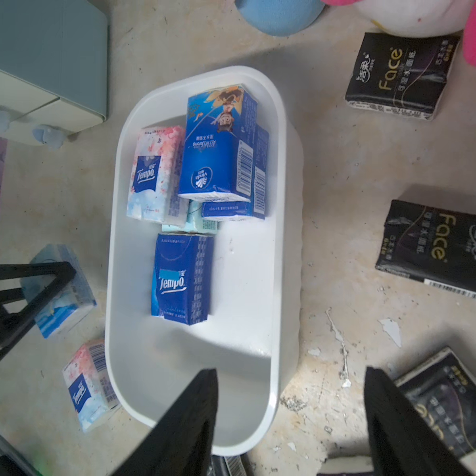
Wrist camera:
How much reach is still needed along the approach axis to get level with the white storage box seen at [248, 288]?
13.3 cm.

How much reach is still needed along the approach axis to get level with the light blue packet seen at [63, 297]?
13.7 cm.

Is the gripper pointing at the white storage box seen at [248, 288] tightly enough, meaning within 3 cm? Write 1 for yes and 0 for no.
0

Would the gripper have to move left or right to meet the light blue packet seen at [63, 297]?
Left.

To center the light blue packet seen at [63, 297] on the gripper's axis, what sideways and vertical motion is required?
Left: 20.7 cm, down: 7.6 cm.

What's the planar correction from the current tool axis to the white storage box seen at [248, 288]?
Left: 2.9 cm, down: 6.1 cm.

